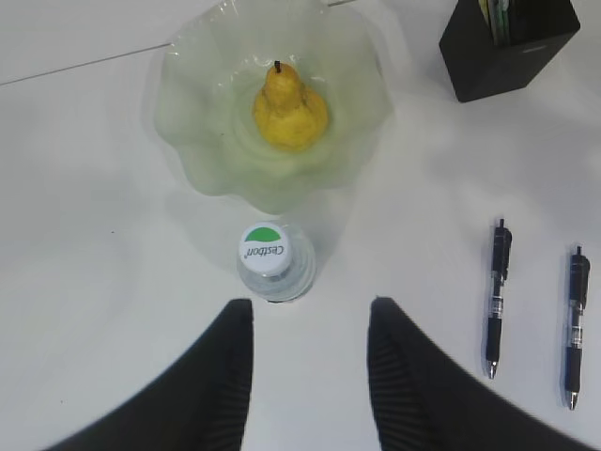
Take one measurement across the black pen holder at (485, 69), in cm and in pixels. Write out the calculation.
Actual span ~ 12.5 cm
Edges: (444, 55), (578, 22)
Span in the image = sqrt((578 - 444)**2 + (55 - 22)**2) = 138 px
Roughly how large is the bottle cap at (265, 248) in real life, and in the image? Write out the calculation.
Actual span ~ 3.2 cm
Edges: (265, 223), (265, 275)
Span in the image = 275 - 223 = 52 px
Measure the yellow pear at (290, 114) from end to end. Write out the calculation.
Actual span ~ 7.1 cm
Edges: (263, 86), (315, 141)
Span in the image = sqrt((315 - 263)**2 + (141 - 86)**2) = 76 px
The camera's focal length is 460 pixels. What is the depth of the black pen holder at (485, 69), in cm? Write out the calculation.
Depth = focal length * actual span / span in the image = 460 * 12.5 / 138 = 41.7 cm
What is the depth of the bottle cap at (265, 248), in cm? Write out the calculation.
Depth = focal length * actual span / span in the image = 460 * 3.2 / 52 = 28.3 cm
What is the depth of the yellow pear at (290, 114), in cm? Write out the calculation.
Depth = focal length * actual span / span in the image = 460 * 7.1 / 76 = 43.0 cm
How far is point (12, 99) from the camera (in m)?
0.501
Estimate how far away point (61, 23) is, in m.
0.519
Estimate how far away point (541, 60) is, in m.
0.424
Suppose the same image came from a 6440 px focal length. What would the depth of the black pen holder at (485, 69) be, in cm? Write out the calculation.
Depth = focal length * actual span / span in the image = 6440 * 12.5 / 138 = 583.3 cm
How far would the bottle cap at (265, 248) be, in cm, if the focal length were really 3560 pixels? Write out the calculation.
Depth = focal length * actual span / span in the image = 3560 * 3.2 / 52 = 219.1 cm
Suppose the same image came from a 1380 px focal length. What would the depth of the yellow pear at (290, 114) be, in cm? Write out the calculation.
Depth = focal length * actual span / span in the image = 1380 * 7.1 / 76 = 128.9 cm
